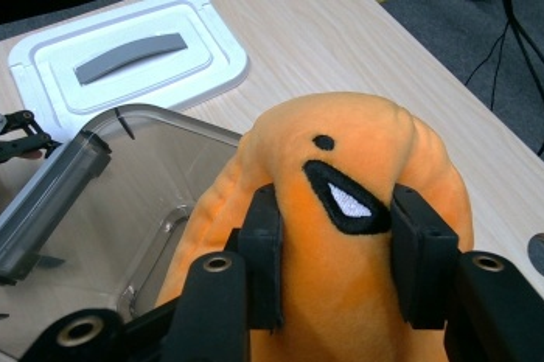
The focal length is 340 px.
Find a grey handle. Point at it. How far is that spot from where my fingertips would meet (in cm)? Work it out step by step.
Where the fingertips would meet: pixel (330, 205), depth ≈ 11.2 cm
Grey handle: pixel (153, 45), depth ≈ 39.5 cm
Ahead = object depth - fingertip depth = 39.5 - 11.2 = 28.3 cm
Right of the fingertips ≈ -18.6 cm
Down from the fingertips ≈ -17.2 cm
Straight-line distance = sqrt(ahead^2 + right^2 + down^2) = sqrt(28.3^2 + (-18.6)^2 + (-17.2)^2) = 38.0 cm
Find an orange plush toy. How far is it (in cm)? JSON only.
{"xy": [352, 331], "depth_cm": 8.2}
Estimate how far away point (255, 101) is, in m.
0.392
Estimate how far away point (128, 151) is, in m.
0.249
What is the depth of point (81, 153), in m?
0.217
